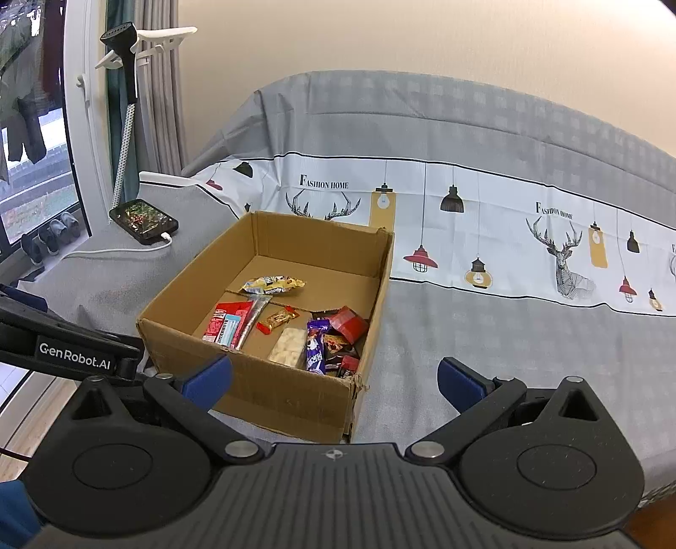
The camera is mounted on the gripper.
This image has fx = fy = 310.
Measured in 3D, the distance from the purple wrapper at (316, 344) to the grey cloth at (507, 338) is 34.9 cm.
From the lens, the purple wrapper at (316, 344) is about 40.4 cm away.
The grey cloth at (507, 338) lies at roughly 50.4 cm from the camera.
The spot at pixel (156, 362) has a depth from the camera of 36.4 cm.
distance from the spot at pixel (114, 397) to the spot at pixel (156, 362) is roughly 35.3 cm
